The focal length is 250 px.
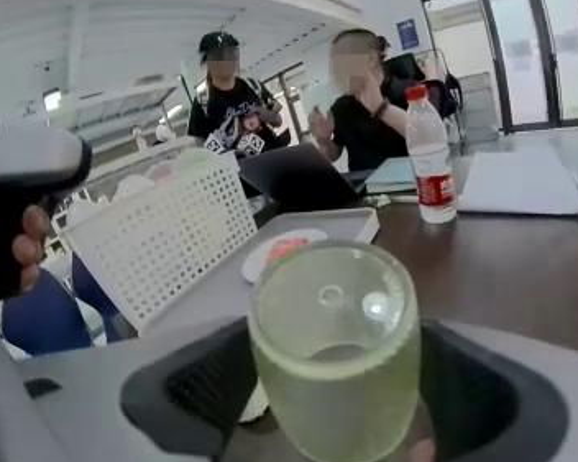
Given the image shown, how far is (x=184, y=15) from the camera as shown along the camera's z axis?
7.157 feet

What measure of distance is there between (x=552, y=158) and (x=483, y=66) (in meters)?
3.820

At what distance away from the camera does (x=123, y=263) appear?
36.5 cm

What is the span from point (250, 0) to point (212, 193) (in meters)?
2.595

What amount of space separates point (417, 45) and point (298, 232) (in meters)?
3.972

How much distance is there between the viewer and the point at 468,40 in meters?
2.394

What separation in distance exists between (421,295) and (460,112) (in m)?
3.956

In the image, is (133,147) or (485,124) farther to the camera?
(133,147)

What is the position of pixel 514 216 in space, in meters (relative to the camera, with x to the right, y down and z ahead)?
(0.349, -0.013, 0.290)

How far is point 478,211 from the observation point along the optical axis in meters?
0.340

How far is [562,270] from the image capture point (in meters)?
0.178

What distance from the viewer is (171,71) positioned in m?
3.657

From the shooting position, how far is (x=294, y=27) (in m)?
3.312

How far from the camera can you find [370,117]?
838 mm

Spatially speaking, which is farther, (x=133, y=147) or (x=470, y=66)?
(x=133, y=147)

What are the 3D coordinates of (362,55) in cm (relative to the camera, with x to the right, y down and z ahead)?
(23.0, -60.0, 69.3)

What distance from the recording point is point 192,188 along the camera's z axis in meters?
0.442

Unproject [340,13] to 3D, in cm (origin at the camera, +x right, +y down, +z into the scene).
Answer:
(60.4, -306.0, 268.2)

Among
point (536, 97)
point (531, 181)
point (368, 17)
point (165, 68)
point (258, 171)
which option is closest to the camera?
point (531, 181)

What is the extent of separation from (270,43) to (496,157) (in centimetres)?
471.2

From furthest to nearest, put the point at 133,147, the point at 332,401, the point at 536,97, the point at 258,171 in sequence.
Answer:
the point at 133,147 → the point at 536,97 → the point at 258,171 → the point at 332,401

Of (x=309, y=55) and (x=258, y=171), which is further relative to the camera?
(x=309, y=55)

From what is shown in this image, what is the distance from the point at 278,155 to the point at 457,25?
13.789 ft
